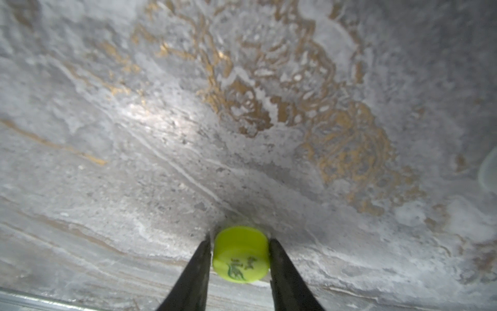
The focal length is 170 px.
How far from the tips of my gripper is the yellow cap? About 1.4 centimeters from the yellow cap.
